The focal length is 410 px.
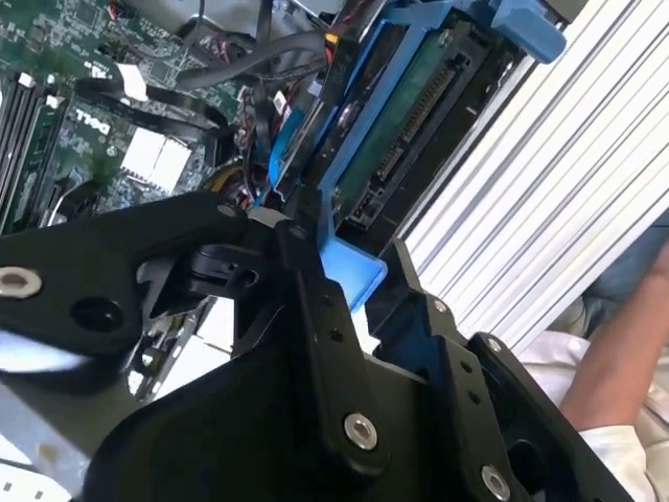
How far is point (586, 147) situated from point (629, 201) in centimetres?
8.2

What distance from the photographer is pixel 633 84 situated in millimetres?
367

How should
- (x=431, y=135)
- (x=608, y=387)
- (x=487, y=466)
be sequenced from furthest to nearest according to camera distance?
1. (x=608, y=387)
2. (x=431, y=135)
3. (x=487, y=466)

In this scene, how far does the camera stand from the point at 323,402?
0.066 metres

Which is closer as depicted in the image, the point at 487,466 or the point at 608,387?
the point at 487,466

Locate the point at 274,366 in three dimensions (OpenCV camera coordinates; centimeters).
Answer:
(-1.1, 2.2, 7.9)

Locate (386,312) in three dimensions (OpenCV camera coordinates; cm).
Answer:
(1.6, 1.9, 12.9)

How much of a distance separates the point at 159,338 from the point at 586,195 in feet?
1.454

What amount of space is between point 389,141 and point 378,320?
0.058 meters

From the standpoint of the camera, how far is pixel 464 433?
7.3 cm

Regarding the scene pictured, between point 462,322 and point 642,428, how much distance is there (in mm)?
332

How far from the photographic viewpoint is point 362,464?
5.9 centimetres

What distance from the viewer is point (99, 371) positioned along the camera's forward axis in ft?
0.206

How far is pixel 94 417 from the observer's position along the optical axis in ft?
0.202

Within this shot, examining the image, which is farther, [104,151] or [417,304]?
[104,151]

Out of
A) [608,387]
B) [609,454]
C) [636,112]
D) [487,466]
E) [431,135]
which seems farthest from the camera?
[608,387]

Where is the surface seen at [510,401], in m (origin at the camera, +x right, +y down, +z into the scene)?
(0.043, 0.037, 0.100)

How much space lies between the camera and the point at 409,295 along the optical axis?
0.404 ft

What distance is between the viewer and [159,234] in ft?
0.282

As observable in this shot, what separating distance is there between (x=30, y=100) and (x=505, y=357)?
1.200 feet

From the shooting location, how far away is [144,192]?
14.00 inches

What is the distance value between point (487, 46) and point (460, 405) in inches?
3.96

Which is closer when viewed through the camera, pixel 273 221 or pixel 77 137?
pixel 273 221
